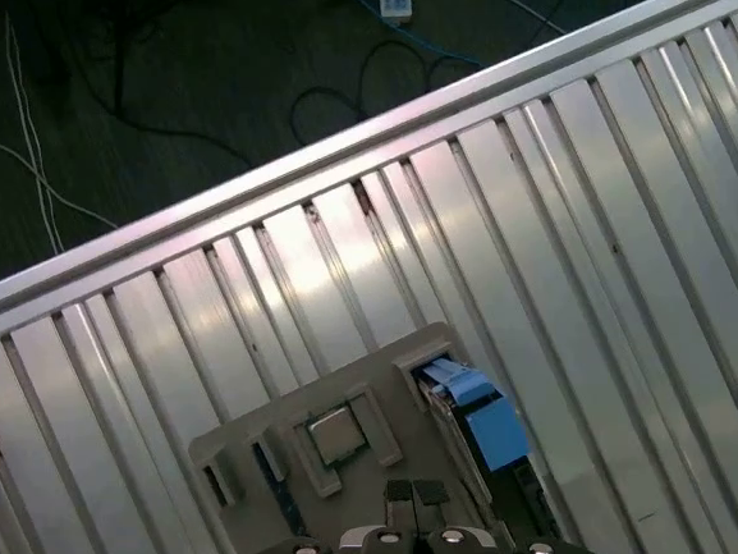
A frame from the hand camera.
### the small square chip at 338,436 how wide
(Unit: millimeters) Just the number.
33

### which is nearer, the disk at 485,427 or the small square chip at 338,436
disk

